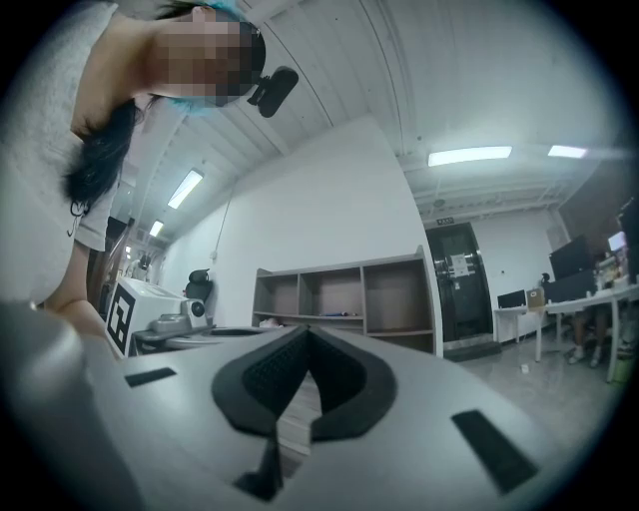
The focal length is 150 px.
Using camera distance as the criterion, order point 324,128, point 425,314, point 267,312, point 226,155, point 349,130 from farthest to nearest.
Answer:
1. point 226,155
2. point 324,128
3. point 349,130
4. point 267,312
5. point 425,314

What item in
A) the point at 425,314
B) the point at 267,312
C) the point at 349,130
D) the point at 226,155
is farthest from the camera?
the point at 226,155

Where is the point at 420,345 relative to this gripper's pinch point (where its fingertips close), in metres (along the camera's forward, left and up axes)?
(0.392, -0.445, -0.333)

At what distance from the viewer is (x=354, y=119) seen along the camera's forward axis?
4.058 ft

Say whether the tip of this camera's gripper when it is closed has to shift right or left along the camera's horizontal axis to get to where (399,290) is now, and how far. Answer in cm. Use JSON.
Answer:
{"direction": "right", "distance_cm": 38.5}

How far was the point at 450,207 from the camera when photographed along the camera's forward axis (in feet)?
7.635

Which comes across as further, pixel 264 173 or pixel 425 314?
pixel 264 173

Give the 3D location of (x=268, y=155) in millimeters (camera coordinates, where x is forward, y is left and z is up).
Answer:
(1703, 628, 1289)

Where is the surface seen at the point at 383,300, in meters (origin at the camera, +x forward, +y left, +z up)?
(0.640, -0.310, -0.216)

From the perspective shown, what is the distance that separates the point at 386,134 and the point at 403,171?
1.716ft

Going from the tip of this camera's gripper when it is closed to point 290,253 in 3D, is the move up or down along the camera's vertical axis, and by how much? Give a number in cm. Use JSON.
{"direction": "up", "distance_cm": 6.0}

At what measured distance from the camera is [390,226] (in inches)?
29.57

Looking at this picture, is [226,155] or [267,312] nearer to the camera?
[267,312]

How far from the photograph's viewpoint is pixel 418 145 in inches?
56.36

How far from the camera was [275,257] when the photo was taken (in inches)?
41.63

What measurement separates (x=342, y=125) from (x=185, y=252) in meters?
3.076

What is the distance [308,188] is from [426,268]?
0.999 meters

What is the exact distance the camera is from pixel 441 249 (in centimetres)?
274.4

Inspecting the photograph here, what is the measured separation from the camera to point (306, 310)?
2.407 ft

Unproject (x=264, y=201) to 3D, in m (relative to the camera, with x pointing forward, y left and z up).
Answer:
(1.385, 0.512, 0.520)

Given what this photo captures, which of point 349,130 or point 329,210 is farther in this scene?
point 349,130

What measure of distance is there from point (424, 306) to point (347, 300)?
355mm

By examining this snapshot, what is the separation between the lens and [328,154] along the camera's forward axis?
1.187 m

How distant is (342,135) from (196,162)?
78.66 inches

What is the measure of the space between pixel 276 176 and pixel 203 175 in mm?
1001

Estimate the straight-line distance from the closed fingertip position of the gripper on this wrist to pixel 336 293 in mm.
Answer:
686

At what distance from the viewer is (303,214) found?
3.511 feet
